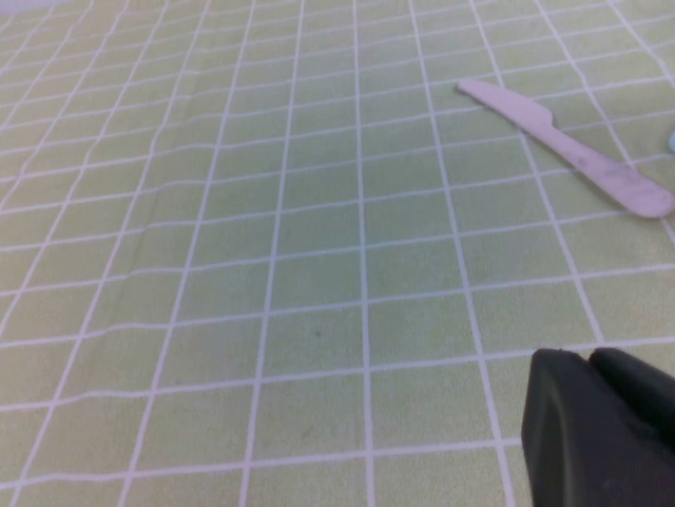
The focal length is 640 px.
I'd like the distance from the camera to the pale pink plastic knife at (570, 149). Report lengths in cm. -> 36.8 cm.
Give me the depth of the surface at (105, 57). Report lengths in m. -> 0.625 m.
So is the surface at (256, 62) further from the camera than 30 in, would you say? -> No.
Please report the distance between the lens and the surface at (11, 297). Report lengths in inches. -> 14.9 in.
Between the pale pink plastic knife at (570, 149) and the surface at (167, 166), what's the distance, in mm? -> 266 mm.
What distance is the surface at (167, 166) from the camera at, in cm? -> 45.2 cm.
